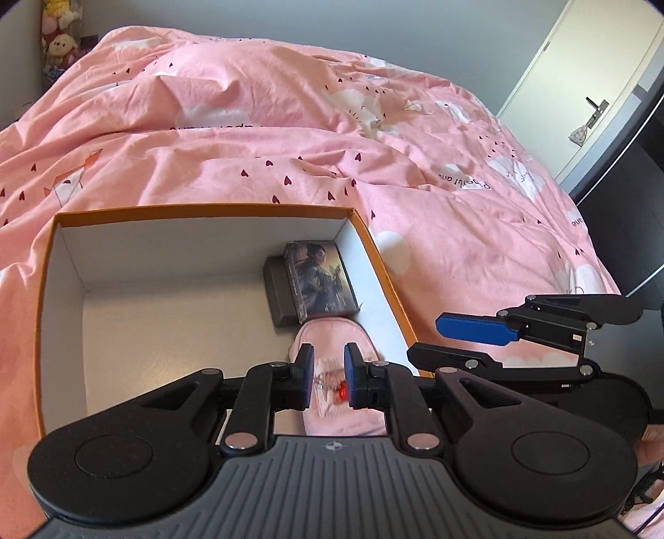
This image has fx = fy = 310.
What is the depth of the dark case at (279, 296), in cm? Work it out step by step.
Physical size ≈ 8.1 cm
Opposite edges: (270, 256), (287, 328)
Size in the image = √((287 − 270)² + (328 − 256)²) = 74 px
Distance from the camera = focal length × physical size ÷ size in the image = 310 × 8.1 ÷ 74 = 33.9 cm
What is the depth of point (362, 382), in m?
0.112
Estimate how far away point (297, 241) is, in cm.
33.2
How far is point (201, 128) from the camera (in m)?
0.452
